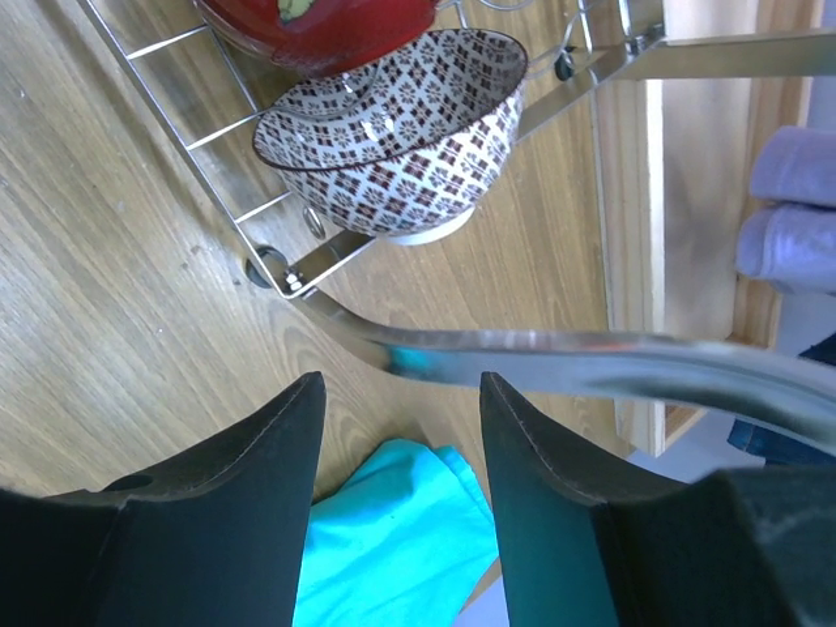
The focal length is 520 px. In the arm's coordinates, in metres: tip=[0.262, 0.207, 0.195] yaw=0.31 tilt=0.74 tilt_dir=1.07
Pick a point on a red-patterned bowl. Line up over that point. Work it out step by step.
Red-patterned bowl: at (416, 120)
Spot straight below the gripper: (277, 286)
Error right in the picture ≈ 0.085 m
Error up in the picture ≈ 0.068 m
Picture right, in the arm's axes = (cos(yaw), sin(yaw)) = (cos(0.31), sin(0.31)) = (0.952, 0.305)
Picture up, in the arm's axes = (-sin(yaw), cos(yaw)) = (-0.305, 0.952)
Move = error right × picture right + error up × picture up = 0.085 × (0.952, 0.305) + 0.068 × (-0.305, 0.952) = (0.060, 0.091) m
Target = tip + move = (0.262, 0.207) + (0.060, 0.091) = (0.322, 0.298) m
Length of the move = √(0.060² + 0.091²) = 0.109 m
Lined up before the move (within 0.02 m)? 0.109 ≥ 0.02, so no
